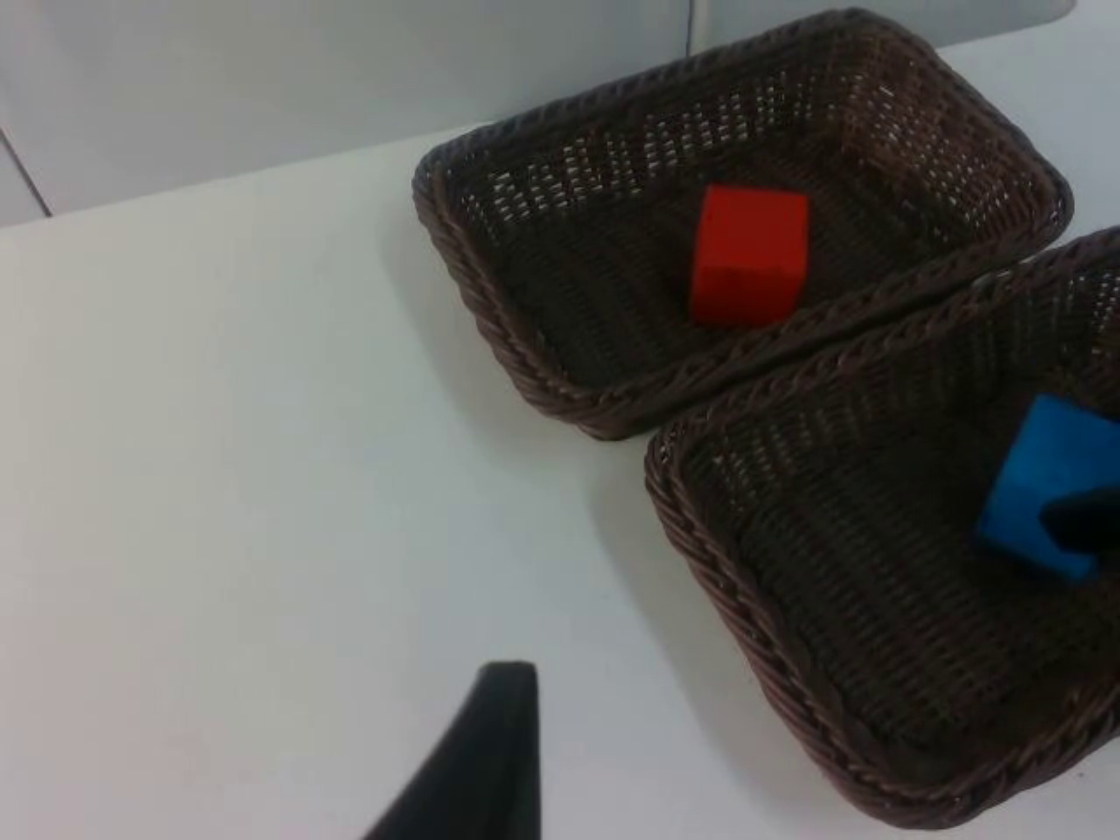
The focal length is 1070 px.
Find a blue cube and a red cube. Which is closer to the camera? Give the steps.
Blue cube: at (1033, 508), depth ≈ 44.6 cm
Red cube: at (748, 256), depth ≈ 50.9 cm
Compare the depths: 44.6 < 50.9
Answer: blue cube
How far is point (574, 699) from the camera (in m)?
0.461
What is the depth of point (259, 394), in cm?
55.7
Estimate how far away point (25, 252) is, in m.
0.618
